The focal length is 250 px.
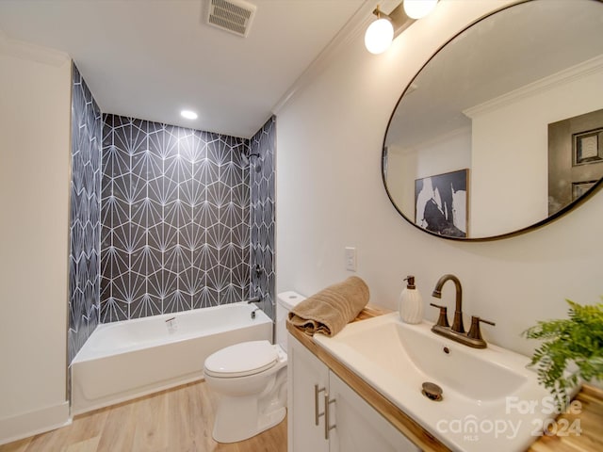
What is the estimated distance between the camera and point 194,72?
1.80 metres

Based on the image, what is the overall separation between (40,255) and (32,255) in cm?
4

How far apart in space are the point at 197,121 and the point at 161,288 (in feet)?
6.09

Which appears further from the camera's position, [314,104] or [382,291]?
[314,104]

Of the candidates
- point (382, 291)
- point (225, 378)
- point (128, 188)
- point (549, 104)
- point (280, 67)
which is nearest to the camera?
point (549, 104)

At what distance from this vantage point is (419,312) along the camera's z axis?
0.97 metres

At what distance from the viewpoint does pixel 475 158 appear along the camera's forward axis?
873 millimetres

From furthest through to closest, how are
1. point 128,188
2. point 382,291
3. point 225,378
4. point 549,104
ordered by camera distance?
point 128,188 → point 225,378 → point 382,291 → point 549,104

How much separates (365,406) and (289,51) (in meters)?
1.88

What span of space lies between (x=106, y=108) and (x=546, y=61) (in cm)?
315

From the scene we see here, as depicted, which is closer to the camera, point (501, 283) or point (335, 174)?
point (501, 283)

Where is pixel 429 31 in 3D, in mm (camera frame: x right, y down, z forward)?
(542, -825, 1045)

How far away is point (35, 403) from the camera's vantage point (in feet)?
5.13

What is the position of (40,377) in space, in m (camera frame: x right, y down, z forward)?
(-1.66, 0.96, 1.57)

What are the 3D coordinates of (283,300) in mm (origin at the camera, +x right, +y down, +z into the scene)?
(-138, 561, 1844)

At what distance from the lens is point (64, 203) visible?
1646 mm

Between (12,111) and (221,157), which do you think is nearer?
(12,111)

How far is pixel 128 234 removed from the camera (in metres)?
2.60

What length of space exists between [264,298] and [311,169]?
1570 mm

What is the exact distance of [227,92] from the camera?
2.06 m

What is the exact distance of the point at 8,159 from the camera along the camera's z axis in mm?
1511

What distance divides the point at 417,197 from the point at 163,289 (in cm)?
274

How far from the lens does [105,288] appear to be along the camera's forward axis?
2.49 m
